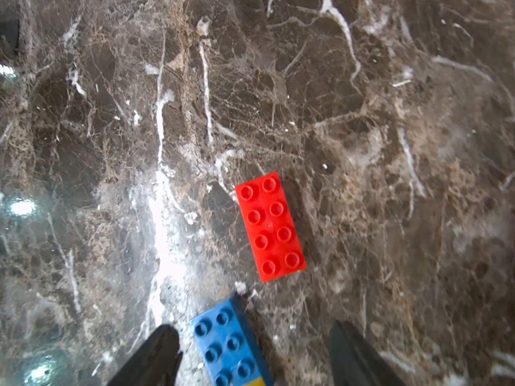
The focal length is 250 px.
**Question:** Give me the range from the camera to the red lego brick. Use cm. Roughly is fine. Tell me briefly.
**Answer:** The distance between the lens and the red lego brick is 17 centimeters.

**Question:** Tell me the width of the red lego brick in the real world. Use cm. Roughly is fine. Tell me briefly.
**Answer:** A grasp on the red lego brick requires a jaw opening of about 3 centimeters.

